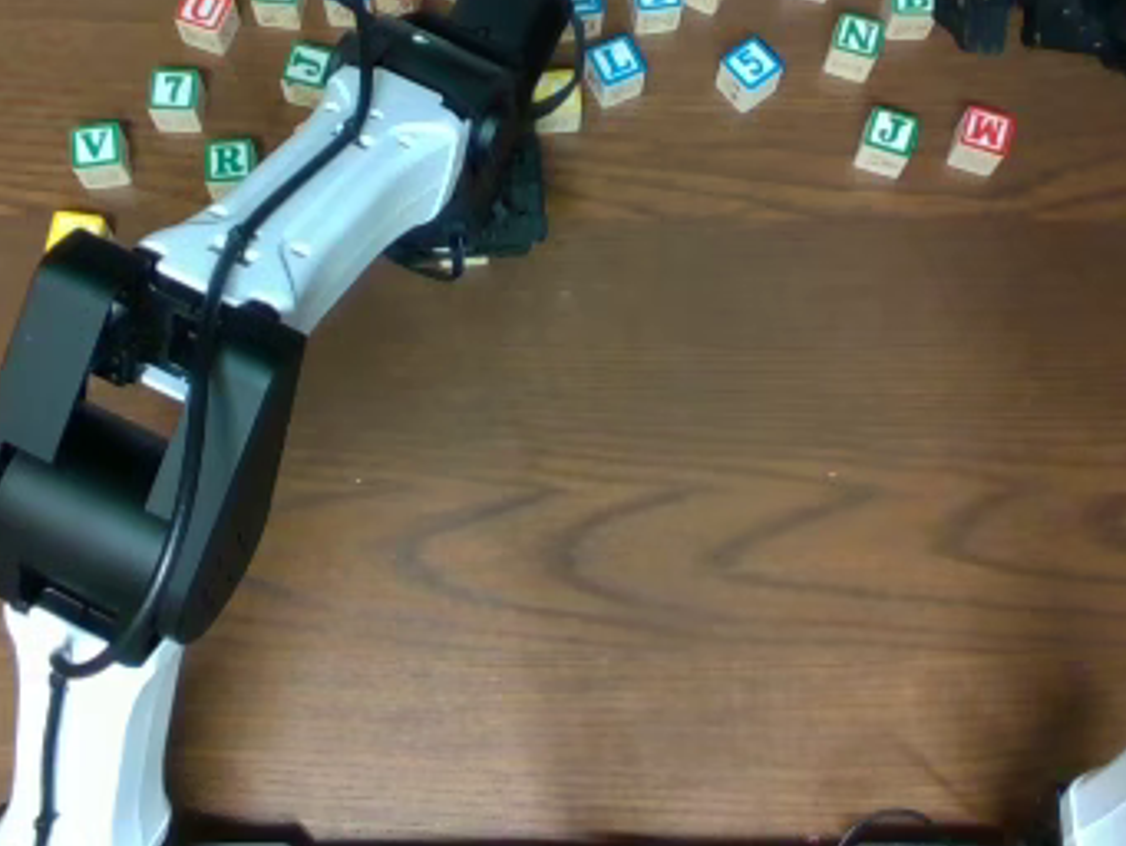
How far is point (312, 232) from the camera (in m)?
0.55
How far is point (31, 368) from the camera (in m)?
0.51
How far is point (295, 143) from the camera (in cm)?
59.5
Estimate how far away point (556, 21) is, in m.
0.76
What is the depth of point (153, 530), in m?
0.51
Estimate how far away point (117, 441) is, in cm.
52.6
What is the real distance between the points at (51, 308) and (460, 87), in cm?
22.4
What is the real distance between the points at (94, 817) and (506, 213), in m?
0.39
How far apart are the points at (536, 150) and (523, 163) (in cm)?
1.1
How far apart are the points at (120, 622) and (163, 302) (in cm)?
11.2
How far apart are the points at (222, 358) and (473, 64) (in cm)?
23.4
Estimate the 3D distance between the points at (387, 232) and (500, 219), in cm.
22.0
